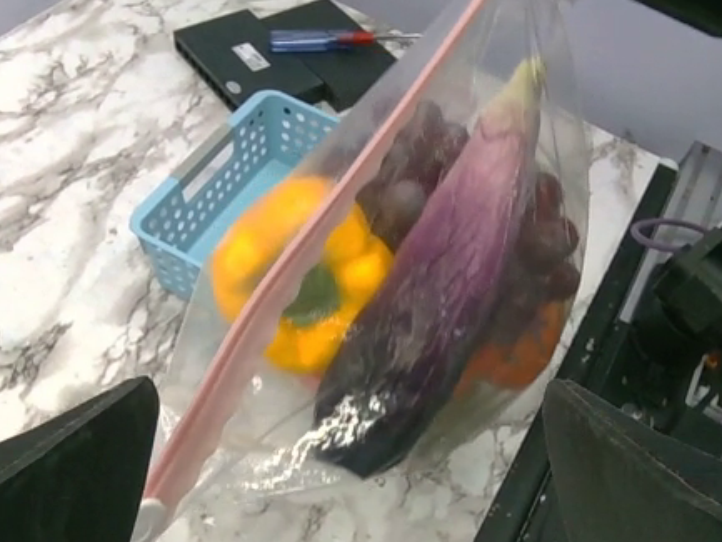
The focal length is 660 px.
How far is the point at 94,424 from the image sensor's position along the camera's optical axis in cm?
11.6

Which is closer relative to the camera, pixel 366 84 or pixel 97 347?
pixel 97 347

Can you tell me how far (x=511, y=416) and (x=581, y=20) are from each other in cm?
48.5

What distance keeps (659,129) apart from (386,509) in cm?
58.6

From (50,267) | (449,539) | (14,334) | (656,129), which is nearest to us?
(449,539)

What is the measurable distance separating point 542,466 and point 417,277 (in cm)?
36.2

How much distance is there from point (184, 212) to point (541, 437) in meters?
0.37

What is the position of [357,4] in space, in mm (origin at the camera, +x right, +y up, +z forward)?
(-4, 362, 910)

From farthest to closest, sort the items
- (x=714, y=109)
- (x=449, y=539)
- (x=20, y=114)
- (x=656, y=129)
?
(x=656, y=129), (x=714, y=109), (x=20, y=114), (x=449, y=539)

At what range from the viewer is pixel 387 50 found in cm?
79.5

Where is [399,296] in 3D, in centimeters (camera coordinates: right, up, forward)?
(1.4, -0.9, 23.6)

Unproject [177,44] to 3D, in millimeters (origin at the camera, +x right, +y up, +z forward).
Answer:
(-211, 260, 772)

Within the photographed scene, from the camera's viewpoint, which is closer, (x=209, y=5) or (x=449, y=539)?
(x=449, y=539)

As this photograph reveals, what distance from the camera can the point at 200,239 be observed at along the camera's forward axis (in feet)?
2.04

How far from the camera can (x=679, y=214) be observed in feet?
2.39

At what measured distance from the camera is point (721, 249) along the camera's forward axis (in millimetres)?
498

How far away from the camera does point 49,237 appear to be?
60.8 centimetres

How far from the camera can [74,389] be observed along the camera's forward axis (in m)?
0.52

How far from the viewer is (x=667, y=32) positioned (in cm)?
72.7

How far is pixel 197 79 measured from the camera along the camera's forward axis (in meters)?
0.76

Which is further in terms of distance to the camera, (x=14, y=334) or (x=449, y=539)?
(x=14, y=334)

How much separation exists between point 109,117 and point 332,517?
48.1cm

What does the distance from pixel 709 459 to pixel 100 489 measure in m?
0.10
